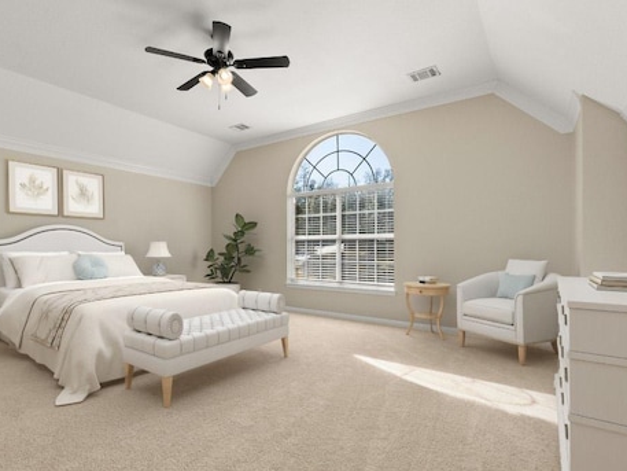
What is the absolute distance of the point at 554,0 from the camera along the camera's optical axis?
8.62ft

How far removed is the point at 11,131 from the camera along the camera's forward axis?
4.18 meters

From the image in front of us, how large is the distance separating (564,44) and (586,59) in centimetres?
20

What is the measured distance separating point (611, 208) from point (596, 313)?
2.38 m

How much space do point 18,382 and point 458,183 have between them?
5134mm

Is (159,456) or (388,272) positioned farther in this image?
(388,272)

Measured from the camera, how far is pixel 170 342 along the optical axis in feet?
7.96

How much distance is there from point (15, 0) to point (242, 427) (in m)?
3.58

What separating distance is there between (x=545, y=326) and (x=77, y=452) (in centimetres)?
391

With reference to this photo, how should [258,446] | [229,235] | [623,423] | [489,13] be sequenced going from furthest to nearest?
[229,235]
[489,13]
[258,446]
[623,423]

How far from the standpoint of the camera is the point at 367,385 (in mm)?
2930

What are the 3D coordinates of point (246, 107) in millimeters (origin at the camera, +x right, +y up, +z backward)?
(-987, 1792, -5059)

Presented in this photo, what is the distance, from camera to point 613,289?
2.03 meters

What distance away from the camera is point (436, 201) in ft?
16.4

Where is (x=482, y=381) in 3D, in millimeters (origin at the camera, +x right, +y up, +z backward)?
(1365, -1214, -3140)

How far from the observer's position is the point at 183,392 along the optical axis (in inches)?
103

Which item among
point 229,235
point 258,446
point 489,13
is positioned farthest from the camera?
point 229,235

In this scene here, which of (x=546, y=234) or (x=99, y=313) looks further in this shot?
(x=546, y=234)

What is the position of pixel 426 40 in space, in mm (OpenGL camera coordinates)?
(1013, 1816, -3616)

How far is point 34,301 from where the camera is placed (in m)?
3.06

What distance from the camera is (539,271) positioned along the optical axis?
4138mm

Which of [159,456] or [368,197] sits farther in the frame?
[368,197]

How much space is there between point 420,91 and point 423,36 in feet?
4.25
